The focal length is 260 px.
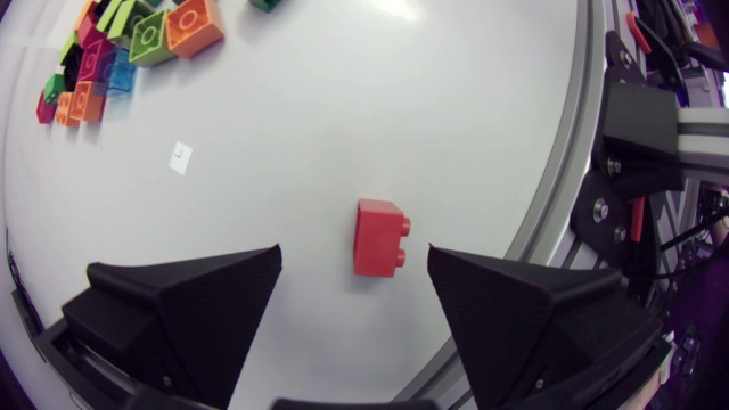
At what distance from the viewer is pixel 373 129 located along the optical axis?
138mm

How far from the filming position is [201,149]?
13.8cm

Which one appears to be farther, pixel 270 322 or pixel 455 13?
pixel 270 322

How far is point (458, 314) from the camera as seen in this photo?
7.9 cm

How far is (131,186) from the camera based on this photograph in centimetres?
13.9

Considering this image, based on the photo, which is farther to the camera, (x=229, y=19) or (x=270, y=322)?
(x=270, y=322)

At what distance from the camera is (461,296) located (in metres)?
0.08

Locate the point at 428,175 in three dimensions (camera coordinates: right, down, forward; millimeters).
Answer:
(42, -6, 142)

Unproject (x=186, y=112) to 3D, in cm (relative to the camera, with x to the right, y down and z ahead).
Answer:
(-10.6, -4.7, 13.4)

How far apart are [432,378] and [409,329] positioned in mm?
48

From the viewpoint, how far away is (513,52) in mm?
133

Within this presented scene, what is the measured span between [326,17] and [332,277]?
0.16 meters

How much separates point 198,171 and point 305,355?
0.481 ft

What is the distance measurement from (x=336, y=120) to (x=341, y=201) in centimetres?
4.5

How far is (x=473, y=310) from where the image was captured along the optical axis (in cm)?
6.9

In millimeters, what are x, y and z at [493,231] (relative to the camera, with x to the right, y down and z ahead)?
(90, 30, 147)

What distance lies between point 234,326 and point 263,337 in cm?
11.1

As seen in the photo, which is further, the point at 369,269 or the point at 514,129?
the point at 514,129

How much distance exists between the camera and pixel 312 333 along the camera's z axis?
15.3 centimetres

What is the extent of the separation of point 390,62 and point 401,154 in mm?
54

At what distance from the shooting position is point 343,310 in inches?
5.95
